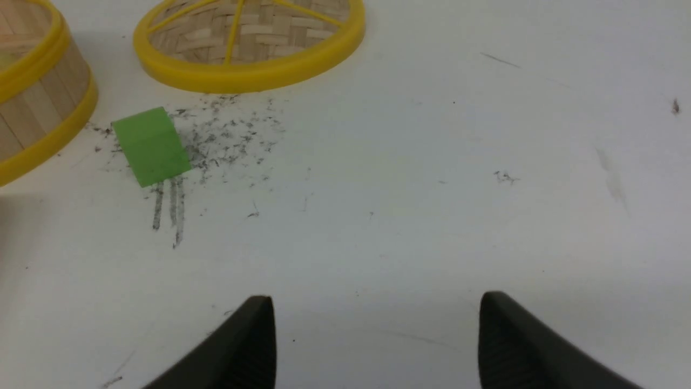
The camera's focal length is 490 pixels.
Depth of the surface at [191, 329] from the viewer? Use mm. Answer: 247 mm
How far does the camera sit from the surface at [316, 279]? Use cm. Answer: 26 cm
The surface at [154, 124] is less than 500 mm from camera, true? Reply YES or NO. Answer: YES
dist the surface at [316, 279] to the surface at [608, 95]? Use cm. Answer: 26 cm
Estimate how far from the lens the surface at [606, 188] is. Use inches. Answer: 12 in
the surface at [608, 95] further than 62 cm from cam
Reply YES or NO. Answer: NO
